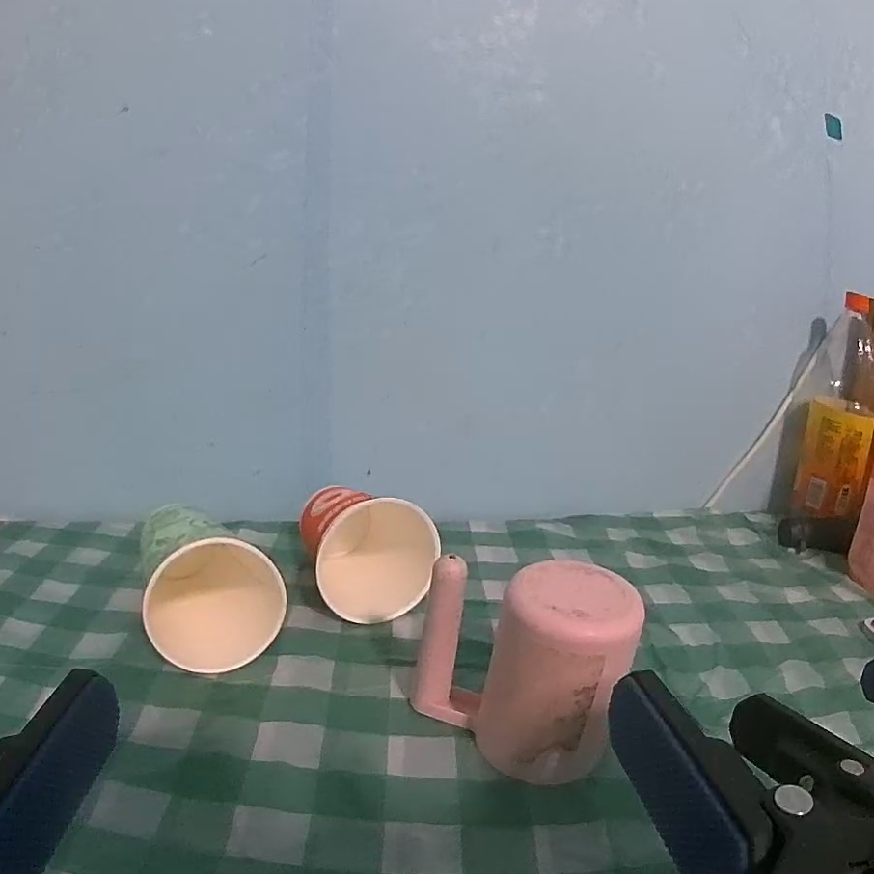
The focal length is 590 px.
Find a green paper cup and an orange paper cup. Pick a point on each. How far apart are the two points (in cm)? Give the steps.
Green paper cup: at (209, 597), depth ≈ 38.3 cm
Orange paper cup: at (368, 554), depth ≈ 43.1 cm
Gap across the image ≈ 11.0 cm
Depth gap = 43.1 − 38.3 = 4.8 cm
Straight-line distance = √(gap across the image² + depth gap²) = √(11.0² + 4.8²) = 12.0 cm
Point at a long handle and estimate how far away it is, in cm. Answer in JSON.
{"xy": [441, 641], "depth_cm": 29.9}
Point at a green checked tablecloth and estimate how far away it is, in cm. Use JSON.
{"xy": [267, 814], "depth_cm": 24.9}
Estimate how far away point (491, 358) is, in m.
0.51
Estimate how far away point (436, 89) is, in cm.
41.8
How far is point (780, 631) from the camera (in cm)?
36.8
